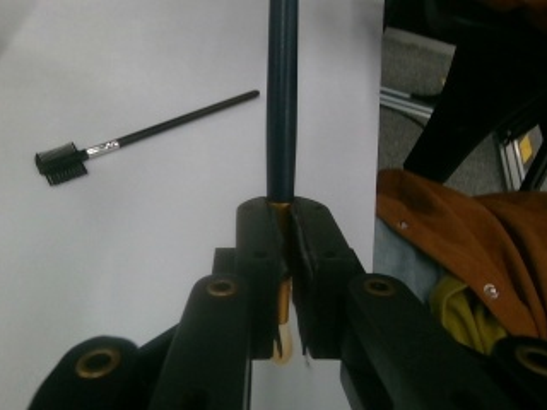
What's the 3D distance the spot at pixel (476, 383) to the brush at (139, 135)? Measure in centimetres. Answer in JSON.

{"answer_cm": 23.3}

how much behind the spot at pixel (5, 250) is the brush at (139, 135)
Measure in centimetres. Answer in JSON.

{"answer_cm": 5.2}

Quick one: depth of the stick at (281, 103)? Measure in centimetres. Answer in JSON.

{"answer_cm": 10.1}

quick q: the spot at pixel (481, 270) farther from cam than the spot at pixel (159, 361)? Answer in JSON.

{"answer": true}

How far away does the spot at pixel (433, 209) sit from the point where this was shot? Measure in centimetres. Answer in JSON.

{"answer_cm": 35.7}

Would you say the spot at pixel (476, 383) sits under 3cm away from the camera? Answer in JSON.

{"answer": false}

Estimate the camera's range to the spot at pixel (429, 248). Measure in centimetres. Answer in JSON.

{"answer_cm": 31.2}

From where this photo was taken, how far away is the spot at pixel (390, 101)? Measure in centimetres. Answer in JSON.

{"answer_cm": 137.5}

